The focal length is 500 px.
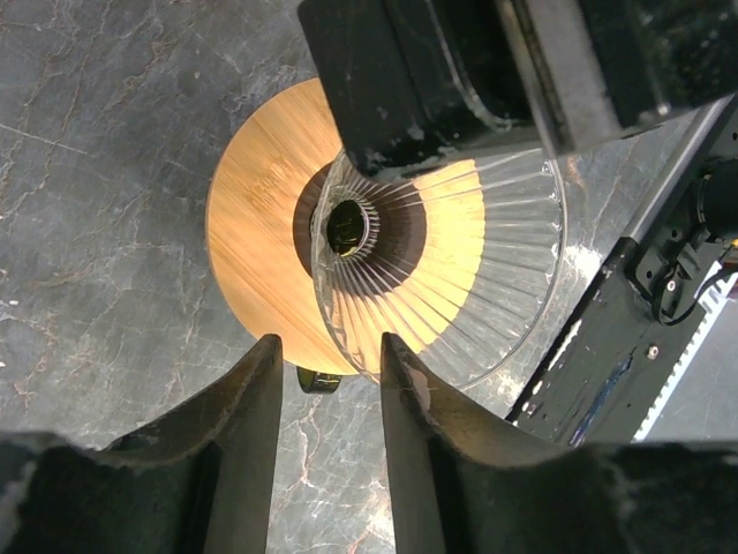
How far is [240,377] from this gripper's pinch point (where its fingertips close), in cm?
4.9

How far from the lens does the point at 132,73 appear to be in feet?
0.797

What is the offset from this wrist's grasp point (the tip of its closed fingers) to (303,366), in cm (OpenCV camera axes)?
(-1.4, 1.6, 4.7)

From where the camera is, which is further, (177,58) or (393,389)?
(177,58)

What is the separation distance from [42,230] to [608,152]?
1.229 ft

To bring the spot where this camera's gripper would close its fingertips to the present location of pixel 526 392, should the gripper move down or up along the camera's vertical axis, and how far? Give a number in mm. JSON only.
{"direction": "down", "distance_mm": 66}

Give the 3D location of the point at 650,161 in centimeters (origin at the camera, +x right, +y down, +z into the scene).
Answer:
(21.7, -9.0, 40.0)

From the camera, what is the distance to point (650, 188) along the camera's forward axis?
40.4 cm

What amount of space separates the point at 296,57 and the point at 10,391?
23.1cm

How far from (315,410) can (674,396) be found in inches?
12.66

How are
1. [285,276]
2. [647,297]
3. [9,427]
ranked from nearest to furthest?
1. [285,276]
2. [9,427]
3. [647,297]

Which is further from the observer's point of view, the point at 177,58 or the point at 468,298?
the point at 177,58

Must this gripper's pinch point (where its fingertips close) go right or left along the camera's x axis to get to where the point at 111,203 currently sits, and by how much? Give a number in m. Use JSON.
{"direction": "left", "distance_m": 0.119}

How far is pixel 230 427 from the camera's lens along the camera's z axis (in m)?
0.077

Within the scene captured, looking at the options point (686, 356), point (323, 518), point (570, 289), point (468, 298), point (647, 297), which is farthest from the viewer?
point (686, 356)

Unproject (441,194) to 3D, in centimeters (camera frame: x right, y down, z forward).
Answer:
(2.9, -3.4, 20.9)

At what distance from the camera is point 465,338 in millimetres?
209

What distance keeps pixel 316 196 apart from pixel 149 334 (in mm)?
134

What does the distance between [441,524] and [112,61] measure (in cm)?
26.1

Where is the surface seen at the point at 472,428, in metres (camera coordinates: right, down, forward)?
(0.016, 0.023, 0.078)

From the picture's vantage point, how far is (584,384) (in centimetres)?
39.4

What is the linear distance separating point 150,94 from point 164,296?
105mm

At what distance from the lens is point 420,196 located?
0.686 ft

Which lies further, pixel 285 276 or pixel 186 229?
pixel 186 229

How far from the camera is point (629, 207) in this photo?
1.298ft

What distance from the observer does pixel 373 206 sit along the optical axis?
21.1cm

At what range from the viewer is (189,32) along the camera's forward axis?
0.252 meters
